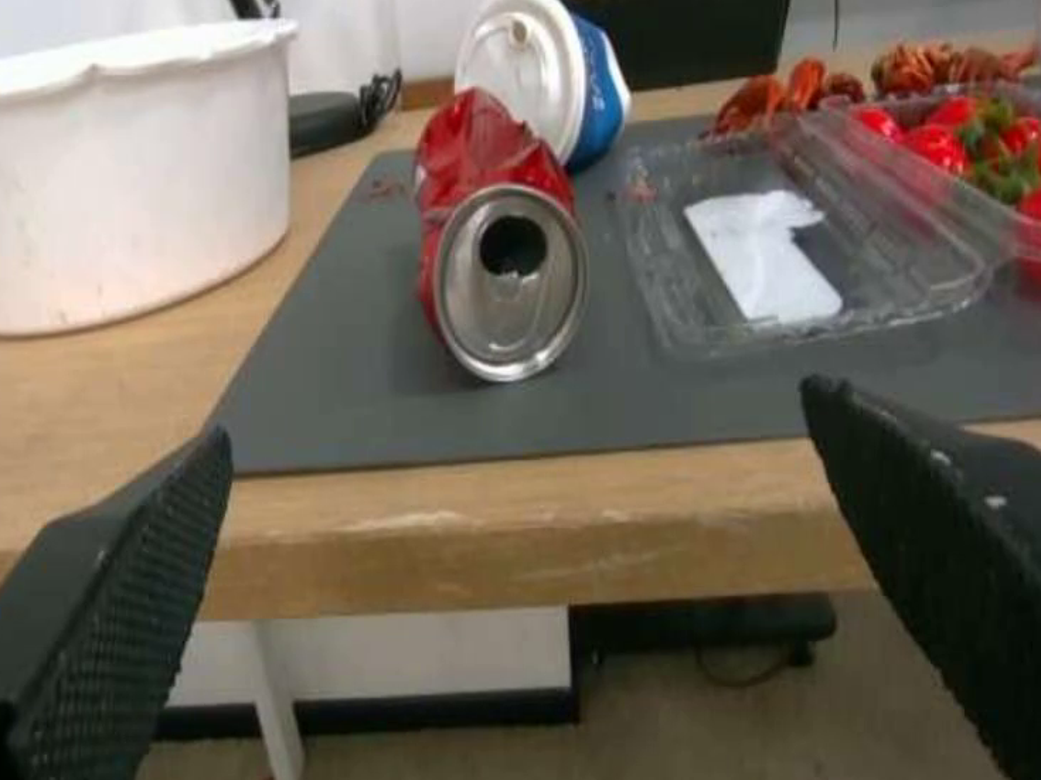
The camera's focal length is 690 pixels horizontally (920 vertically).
width across the can at (504, 249) (centimetres) = 5.5
the can at (504, 249) longest dimension (centimetres) = 10.6
the can at (504, 249) camera distance (centimetres) = 24.2
